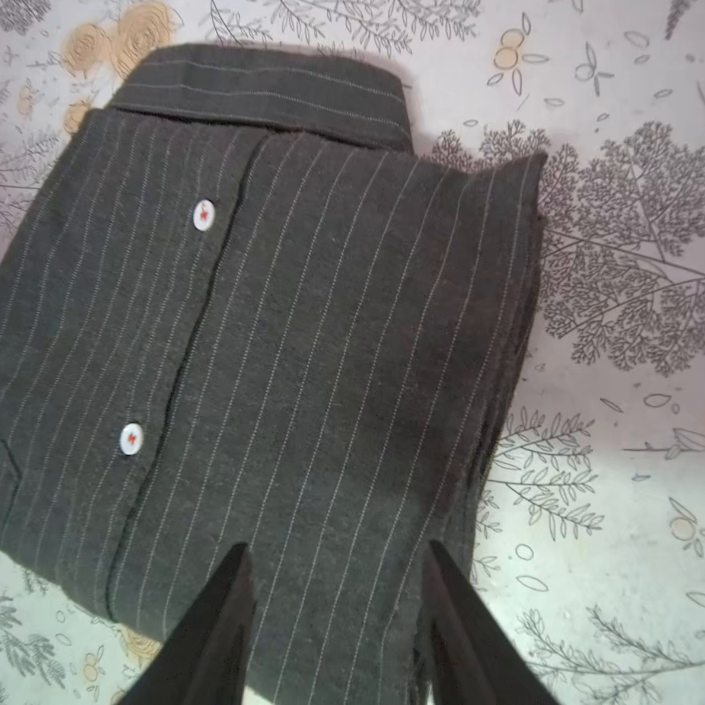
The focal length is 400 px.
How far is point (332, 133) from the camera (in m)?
0.18
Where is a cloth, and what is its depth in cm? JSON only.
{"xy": [306, 340], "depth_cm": 14.7}
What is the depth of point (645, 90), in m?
0.16
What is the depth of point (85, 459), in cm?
16.9
